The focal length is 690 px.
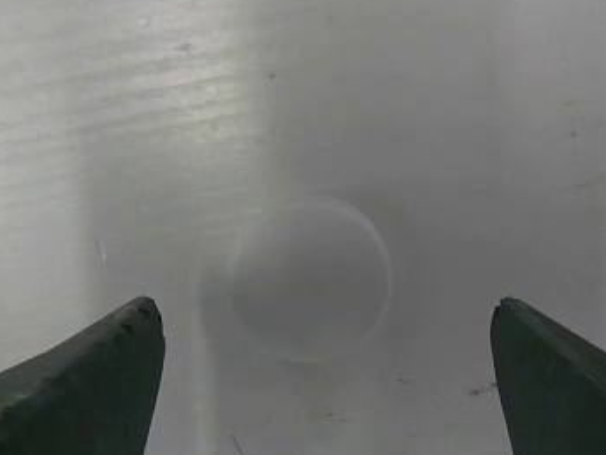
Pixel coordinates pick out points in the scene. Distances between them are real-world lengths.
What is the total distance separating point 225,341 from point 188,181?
0.041 metres

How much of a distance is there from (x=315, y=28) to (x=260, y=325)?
0.074 metres

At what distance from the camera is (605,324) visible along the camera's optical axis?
17.6 cm

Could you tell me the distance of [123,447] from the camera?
0.124m

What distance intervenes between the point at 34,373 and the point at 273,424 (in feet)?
0.293

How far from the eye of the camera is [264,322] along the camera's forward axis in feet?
0.570

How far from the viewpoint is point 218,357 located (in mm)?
175

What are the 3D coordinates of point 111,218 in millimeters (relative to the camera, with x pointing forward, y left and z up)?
(168, 46, 2)

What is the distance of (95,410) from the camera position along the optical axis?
4.29 inches

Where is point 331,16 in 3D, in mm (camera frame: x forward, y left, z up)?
(161, -7, 49)

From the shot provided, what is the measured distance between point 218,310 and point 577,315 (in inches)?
3.66

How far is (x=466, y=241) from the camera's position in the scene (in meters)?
0.171

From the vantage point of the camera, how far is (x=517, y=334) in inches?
5.08

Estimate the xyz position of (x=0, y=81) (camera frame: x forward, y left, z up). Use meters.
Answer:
(0.162, 0.070, 0.034)

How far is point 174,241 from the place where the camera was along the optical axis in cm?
16.9

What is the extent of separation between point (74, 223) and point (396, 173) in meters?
0.079

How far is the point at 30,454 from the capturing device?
0.086m

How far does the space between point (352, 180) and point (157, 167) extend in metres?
0.047
